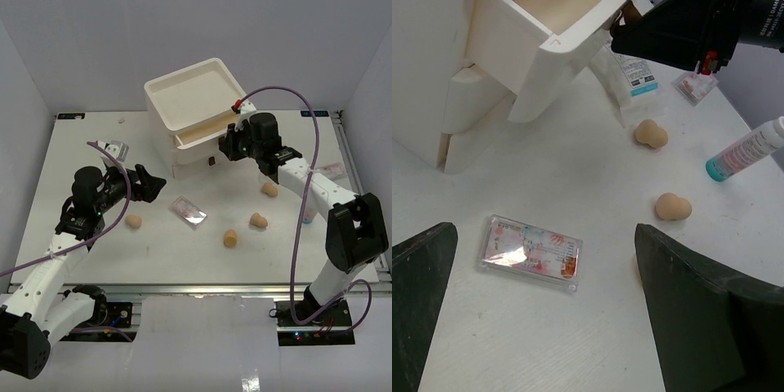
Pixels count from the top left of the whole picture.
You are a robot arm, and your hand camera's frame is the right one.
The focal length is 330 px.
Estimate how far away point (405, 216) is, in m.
0.351
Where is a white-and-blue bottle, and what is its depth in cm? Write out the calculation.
Pixel: (752, 146)
Edge pixels: (748, 133), (763, 157)
Apparent span = √((763 − 748)² + (157 − 133)²) = 28 px
True span ≈ 4.3 cm
Distance = focal length × true span ÷ apparent span = 330 × 4.3 ÷ 28 = 50.7 cm
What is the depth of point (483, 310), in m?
0.341
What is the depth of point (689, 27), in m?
0.273
